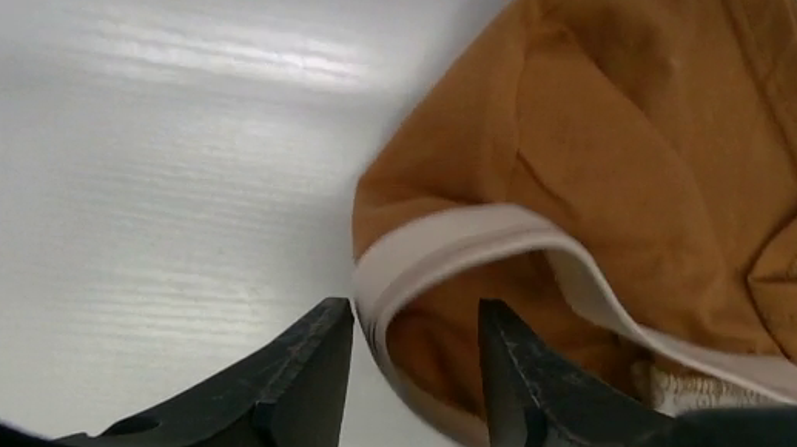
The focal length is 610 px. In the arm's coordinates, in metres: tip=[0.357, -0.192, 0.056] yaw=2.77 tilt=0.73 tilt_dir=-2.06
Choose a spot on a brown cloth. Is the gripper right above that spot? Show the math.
Brown cloth: pixel (651, 100)
Going straight down, the gripper lands at: (405, 273)
Offset right in the picture ≈ 0.075 m
Offset up in the picture ≈ 0.053 m
Picture right, in the arm's axes = (cos(yaw), sin(yaw)) = (cos(2.77), sin(2.77)) = (-0.932, 0.363)
Picture up, in the arm's axes = (-sin(yaw), cos(yaw)) = (-0.363, -0.932)
Move = offset right × picture right + offset up × picture up = 0.075 × (-0.932, 0.363) + 0.053 × (-0.363, -0.932) = (-0.089, -0.022) m
New position = tip + move = (0.357, -0.192) + (-0.089, -0.022) = (0.268, -0.214) m
Distance to move = √((-0.089)² + (-0.022)²) = 0.092 m
Lined up (within 0.02 m)? 0.092 ≥ 0.02, so no
